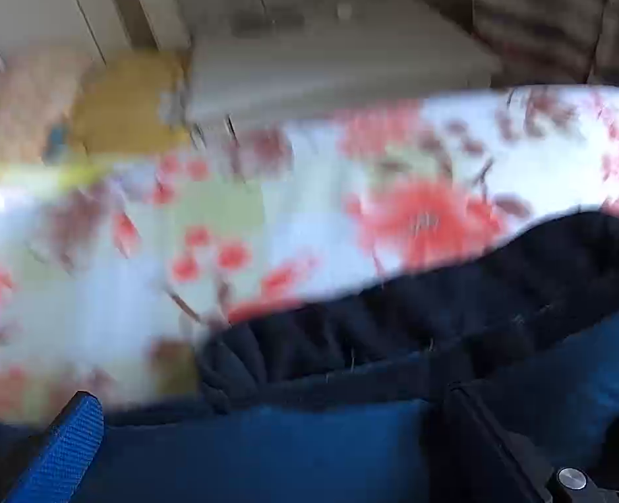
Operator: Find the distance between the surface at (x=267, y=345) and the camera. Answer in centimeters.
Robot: Roughly 14.1 cm.
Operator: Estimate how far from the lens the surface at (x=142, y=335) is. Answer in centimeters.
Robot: About 17.7 cm from the camera.
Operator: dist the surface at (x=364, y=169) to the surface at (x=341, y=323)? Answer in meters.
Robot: 0.109 m
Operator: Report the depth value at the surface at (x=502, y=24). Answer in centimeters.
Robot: I'd estimate 60.2 cm.
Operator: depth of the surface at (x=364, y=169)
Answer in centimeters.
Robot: Maybe 22.5 cm.
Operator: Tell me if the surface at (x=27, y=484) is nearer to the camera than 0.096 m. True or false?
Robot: true
